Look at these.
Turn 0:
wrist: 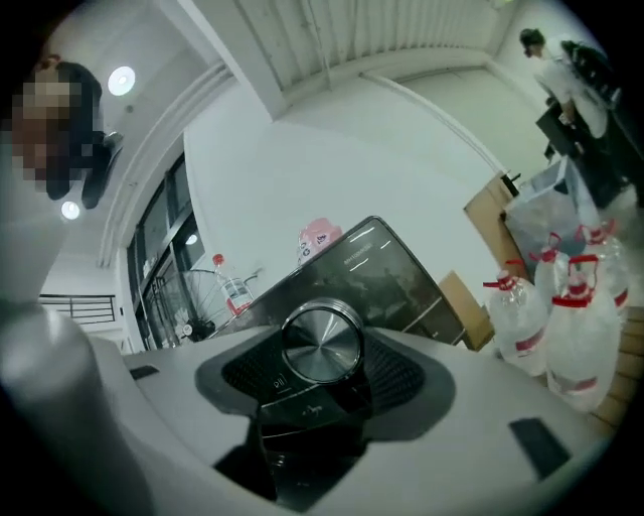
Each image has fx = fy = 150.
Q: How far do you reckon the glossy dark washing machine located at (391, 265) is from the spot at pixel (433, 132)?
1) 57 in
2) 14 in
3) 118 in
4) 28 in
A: 1) 57 in
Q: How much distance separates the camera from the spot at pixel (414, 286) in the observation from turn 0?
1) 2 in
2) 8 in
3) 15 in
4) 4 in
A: 4) 4 in
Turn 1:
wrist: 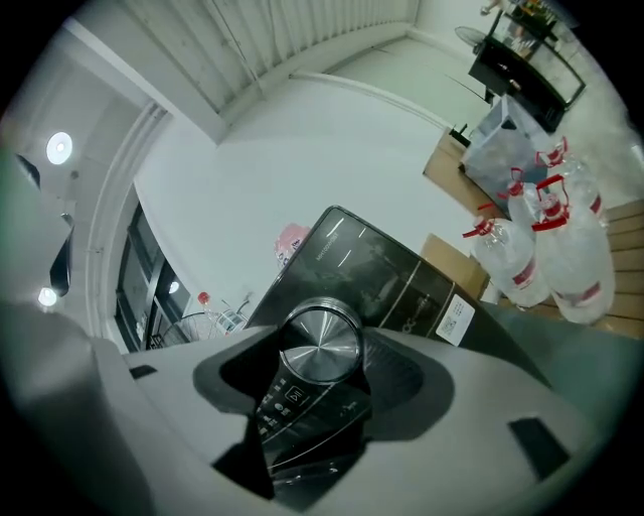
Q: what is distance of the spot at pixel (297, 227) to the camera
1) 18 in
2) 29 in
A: 1) 18 in
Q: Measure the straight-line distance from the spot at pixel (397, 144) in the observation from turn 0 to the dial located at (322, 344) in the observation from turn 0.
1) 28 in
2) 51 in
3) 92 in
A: 2) 51 in
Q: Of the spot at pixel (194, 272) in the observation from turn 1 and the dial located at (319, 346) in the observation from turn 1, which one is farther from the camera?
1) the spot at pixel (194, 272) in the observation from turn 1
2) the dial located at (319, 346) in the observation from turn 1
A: 1) the spot at pixel (194, 272) in the observation from turn 1
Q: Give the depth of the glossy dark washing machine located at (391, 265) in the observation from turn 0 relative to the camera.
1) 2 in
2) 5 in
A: 2) 5 in
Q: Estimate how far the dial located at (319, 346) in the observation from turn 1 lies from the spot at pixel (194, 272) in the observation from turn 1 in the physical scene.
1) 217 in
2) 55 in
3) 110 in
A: 2) 55 in
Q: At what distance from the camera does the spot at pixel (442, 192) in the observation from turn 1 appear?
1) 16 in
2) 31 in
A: 2) 31 in
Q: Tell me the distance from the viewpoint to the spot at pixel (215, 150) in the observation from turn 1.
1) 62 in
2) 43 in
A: 2) 43 in
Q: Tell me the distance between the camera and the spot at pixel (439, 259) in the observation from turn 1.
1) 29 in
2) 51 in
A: 1) 29 in
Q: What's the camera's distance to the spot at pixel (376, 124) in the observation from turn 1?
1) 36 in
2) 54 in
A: 1) 36 in
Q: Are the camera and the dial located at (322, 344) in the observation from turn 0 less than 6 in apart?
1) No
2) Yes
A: 2) Yes
